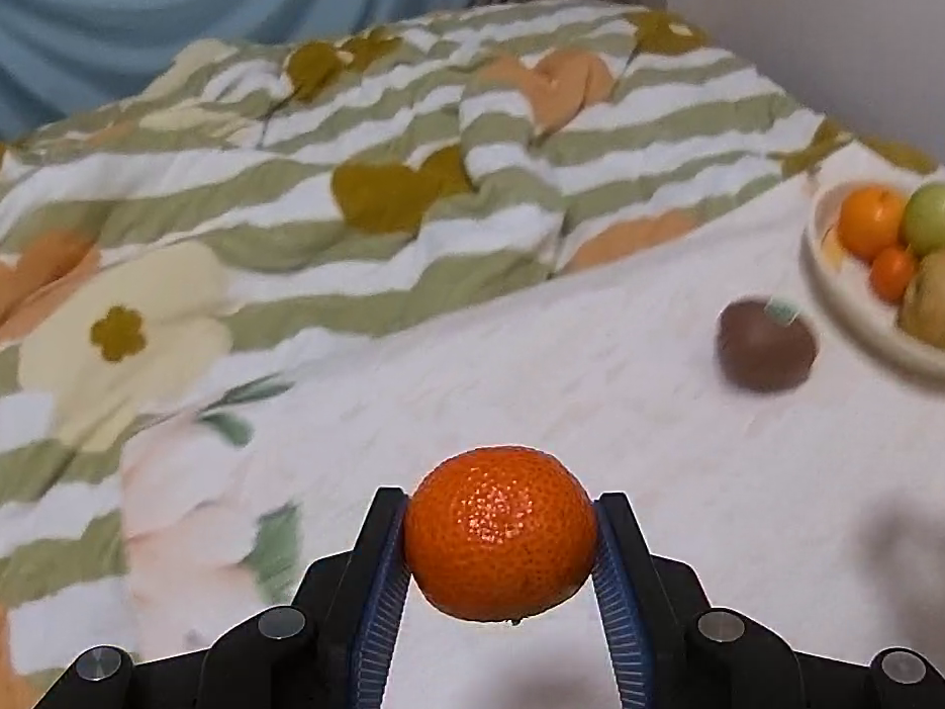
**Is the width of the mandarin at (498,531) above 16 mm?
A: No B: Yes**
B: Yes

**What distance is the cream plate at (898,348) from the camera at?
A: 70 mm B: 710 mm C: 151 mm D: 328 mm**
D: 328 mm

